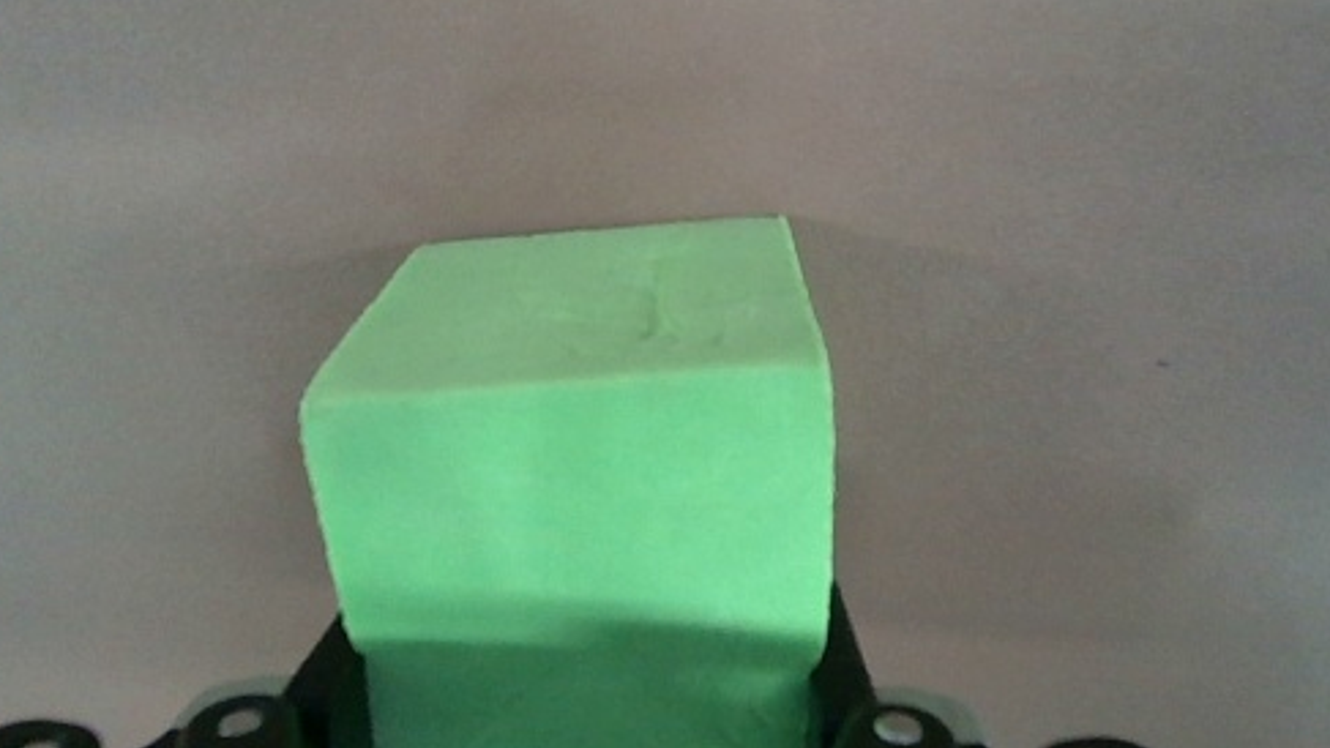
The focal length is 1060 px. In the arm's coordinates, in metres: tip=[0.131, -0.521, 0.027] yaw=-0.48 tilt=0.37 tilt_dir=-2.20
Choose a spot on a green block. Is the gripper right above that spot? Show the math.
Green block: pixel (577, 468)
Spot straight below the gripper: (619, 522)
Gap right in the image ≈ 0.004 m
Gap up in the image ≈ 0.058 m
Image right, in the arm's axes = (cos(yaw), sin(yaw)) = (cos(-0.48), sin(-0.48)) = (0.887, -0.462)
Image up, in the arm's axes = (-sin(yaw), cos(yaw)) = (0.462, 0.887)
Move = gap right · image right + gap up · image up = 0.004 · (0.887, -0.462) + 0.058 · (0.462, 0.887) = (0.030, 0.050) m
New position = tip + move = (0.131, -0.521) + (0.030, 0.050) = (0.161, -0.471) m
Distance to move = √(0.030² + 0.050²) = 0.058 m
Lined up (within 0.02 m)? 0.058 ≥ 0.02, so no
